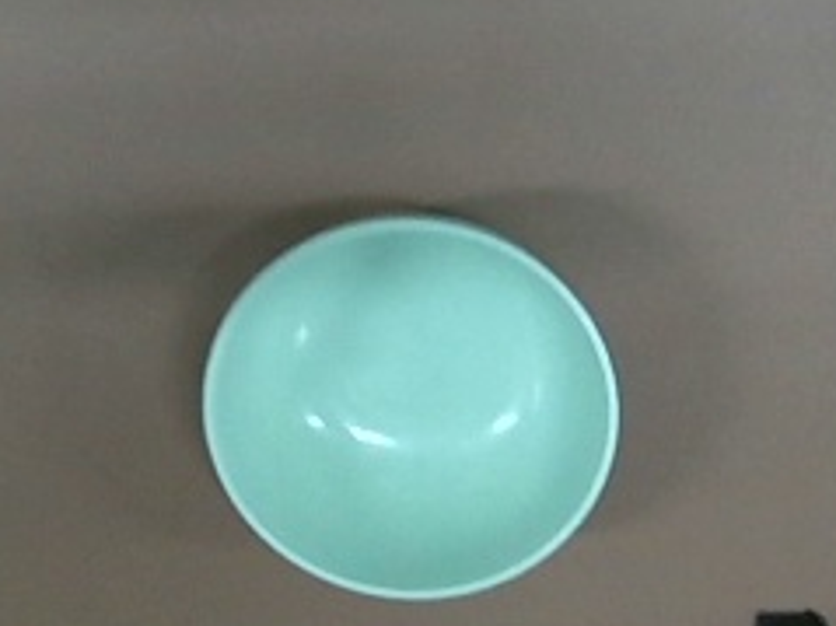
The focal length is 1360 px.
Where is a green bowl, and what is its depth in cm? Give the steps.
Pixel: (414, 396)
Endpoints: (268, 266), (552, 551)
Apparent size = √((552 - 268)² + (551 - 266)²) = 402 px
Actual size ≈ 13.5 cm
Depth = focal length × actual size / apparent size = 1360 × 13.5 / 402 = 45.7 cm
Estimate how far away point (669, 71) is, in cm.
46.1
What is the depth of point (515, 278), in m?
0.459
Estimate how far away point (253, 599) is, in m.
0.521
